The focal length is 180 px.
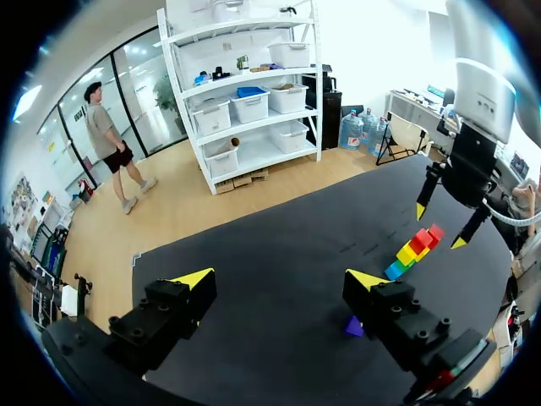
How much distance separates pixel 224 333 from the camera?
0.845 feet

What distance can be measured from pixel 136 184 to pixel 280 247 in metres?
2.56

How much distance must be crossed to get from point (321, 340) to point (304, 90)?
62.33 inches

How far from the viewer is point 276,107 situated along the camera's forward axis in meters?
1.36

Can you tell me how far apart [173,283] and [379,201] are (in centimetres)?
49.7

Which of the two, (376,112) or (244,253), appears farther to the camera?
(376,112)

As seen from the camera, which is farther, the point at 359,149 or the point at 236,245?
the point at 359,149

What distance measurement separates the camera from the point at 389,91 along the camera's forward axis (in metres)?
1.79

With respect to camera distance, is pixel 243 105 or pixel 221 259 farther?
pixel 243 105

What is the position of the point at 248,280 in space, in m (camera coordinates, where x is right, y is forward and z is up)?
(-0.060, 0.331, -0.147)

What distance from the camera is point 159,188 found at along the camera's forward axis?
1.78 meters

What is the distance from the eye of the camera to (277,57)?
103.2 cm

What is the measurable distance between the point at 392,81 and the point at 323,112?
4.796 feet

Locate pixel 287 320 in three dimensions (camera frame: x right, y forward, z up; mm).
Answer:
(16, 273, -203)

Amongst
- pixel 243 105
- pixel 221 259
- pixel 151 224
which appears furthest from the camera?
pixel 151 224

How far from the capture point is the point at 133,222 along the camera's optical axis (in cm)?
145.3

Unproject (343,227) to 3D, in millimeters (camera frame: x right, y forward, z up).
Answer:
(151, 395, -50)

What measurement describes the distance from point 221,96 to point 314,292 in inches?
63.09

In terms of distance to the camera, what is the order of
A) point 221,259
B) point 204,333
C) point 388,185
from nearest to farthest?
point 204,333 < point 221,259 < point 388,185

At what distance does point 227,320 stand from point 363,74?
2.54 meters

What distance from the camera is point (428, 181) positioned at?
21.3cm

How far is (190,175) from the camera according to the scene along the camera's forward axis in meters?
1.87

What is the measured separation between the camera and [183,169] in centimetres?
197.3
